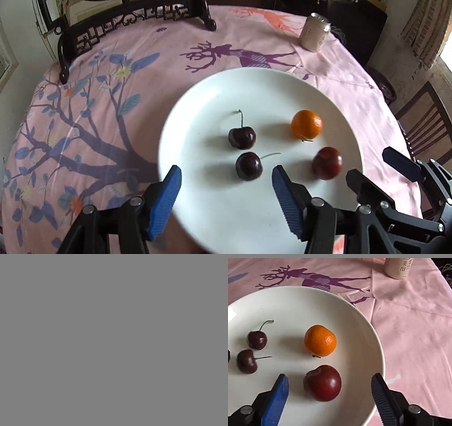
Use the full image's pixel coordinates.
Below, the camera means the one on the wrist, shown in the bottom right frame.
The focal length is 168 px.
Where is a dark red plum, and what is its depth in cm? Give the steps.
Location: (322, 383)
Endpoints: (308, 392), (340, 375)
Size in the image = √((340 - 308)² + (392 - 375)²) = 36 px
Real size ≈ 3.8 cm
Depth = focal length × real size / size in the image = 168 × 3.8 / 36 = 17.7 cm
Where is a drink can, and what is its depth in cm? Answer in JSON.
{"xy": [399, 258], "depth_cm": 32.4}
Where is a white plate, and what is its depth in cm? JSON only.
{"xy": [306, 303], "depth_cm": 26.4}
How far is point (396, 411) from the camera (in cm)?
7.4
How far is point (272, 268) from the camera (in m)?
0.366
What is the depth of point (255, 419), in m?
0.070
